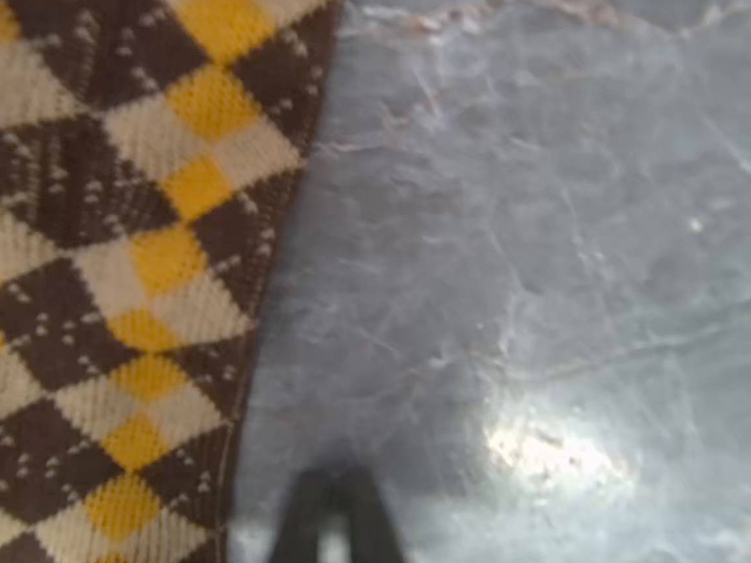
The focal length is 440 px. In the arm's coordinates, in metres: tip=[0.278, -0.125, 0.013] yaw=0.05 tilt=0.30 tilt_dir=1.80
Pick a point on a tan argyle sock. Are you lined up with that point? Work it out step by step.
Tan argyle sock: pixel (115, 4)
Spot straight below the gripper: (324, 487)
Error right in the picture ≈ -0.034 m
Error up in the picture ≈ 0.091 m
Picture right, in the arm's axes = (cos(yaw), sin(yaw)) = (cos(0.05), sin(0.05)) = (0.999, 0.050)
Picture up, in the arm's axes = (-sin(yaw), cos(yaw)) = (-0.050, 0.999)
Move = error right × picture right + error up × picture up = -0.034 × (0.999, 0.050) + 0.091 × (-0.050, 0.999) = (-0.039, 0.089) m
Target = tip + move = (0.278, -0.125) + (-0.039, 0.089) = (0.239, -0.036) m
Distance to move = √((-0.039)² + 0.089²) = 0.097 m
Lined up (within 0.02 m)? 0.097 ≥ 0.02, so no
